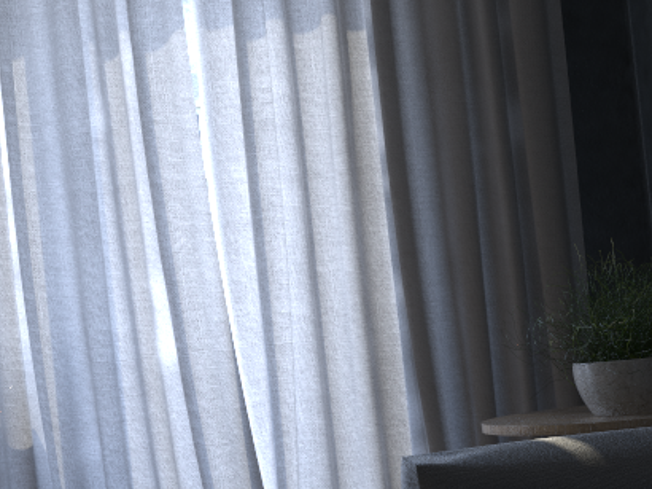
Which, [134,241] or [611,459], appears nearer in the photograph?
[611,459]

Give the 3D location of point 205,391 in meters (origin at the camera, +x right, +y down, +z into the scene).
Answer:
(-0.29, 0.36, 3.42)

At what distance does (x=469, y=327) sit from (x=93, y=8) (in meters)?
1.23

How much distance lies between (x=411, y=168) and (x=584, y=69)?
63cm

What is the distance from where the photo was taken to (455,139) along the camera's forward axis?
356 centimetres

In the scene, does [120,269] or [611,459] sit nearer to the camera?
[611,459]

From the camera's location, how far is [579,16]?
384 cm

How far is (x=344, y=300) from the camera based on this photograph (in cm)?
353

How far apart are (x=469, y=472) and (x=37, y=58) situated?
173 centimetres

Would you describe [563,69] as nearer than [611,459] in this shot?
No

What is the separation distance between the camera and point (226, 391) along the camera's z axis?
11.3 ft

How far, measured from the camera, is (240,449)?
136 inches

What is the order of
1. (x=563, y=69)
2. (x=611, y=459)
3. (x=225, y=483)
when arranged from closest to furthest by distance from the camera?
(x=611, y=459) → (x=225, y=483) → (x=563, y=69)

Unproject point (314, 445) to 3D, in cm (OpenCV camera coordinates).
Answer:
(-3, 50, 352)

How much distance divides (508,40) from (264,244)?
0.83 meters

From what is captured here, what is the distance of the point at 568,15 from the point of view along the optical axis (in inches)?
151

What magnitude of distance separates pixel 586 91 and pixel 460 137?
47 centimetres

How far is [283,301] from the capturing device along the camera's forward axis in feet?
11.4

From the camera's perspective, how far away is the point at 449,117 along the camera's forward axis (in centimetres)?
356

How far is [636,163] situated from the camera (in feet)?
12.5

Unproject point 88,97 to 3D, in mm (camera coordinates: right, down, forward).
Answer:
(-592, -364, 3508)

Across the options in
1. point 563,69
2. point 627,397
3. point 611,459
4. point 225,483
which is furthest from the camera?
point 563,69

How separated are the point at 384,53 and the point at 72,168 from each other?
2.72 feet
